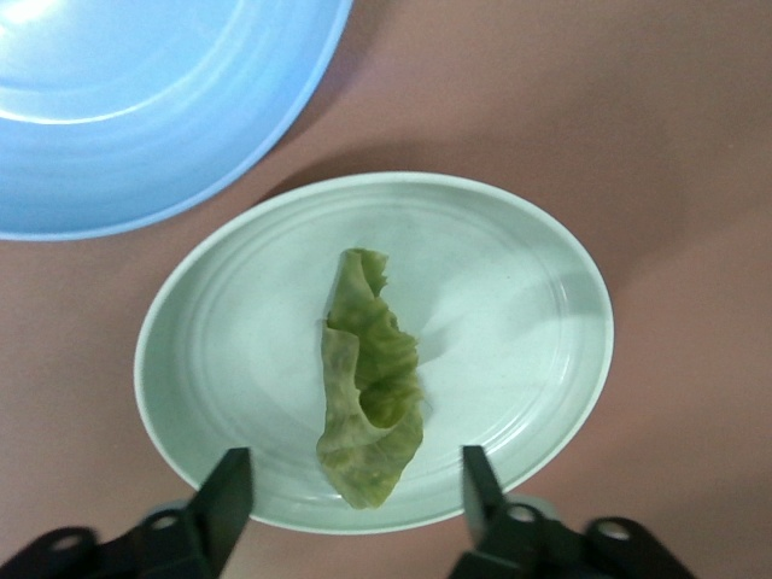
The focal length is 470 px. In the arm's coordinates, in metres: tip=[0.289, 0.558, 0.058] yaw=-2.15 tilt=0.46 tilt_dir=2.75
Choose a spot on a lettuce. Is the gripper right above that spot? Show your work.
Lettuce: at (368, 380)
Where the gripper would land: (354, 407)
Offset right in the picture ~ 0.006 m
Offset up in the picture ~ 0.004 m
Picture right, in the arm's axes = (cos(yaw), sin(yaw)) = (cos(-2.15), sin(-2.15)) = (-0.547, -0.837)
Picture up, in the arm's axes = (-sin(yaw), cos(yaw)) = (0.837, -0.547)
Move = offset right * picture right + offset up * picture up = 0.006 * (-0.547, -0.837) + 0.004 * (0.837, -0.547) = (0.000, -0.007) m
New position = tip + move = (0.289, 0.558) + (0.000, -0.007) = (0.289, 0.551) m
Length of the move = sqrt(0.000**2 + (-0.007)**2) = 0.007 m
Lined up (within 0.02 m)? 0.007 < 0.02, so yes
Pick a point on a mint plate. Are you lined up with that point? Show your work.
Mint plate: at (531, 290)
Where the gripper would land: (354, 407)
Offset right in the picture ~ 0.074 m
Offset up in the picture ~ 0.037 m
Picture right, in the arm's axes = (cos(yaw), sin(yaw)) = (cos(-2.15), sin(-2.15)) = (-0.547, -0.837)
Picture up, in the arm's axes = (-sin(yaw), cos(yaw)) = (0.837, -0.547)
Move = offset right * picture right + offset up * picture up = 0.074 * (-0.547, -0.837) + 0.037 * (0.837, -0.547) = (-0.010, -0.082) m
New position = tip + move = (0.289, 0.558) + (-0.010, -0.082) = (0.279, 0.476) m
Length of the move = sqrt((-0.010)**2 + (-0.082)**2) = 0.083 m
Lined up (within 0.02 m)? 0.083 >= 0.02, so no
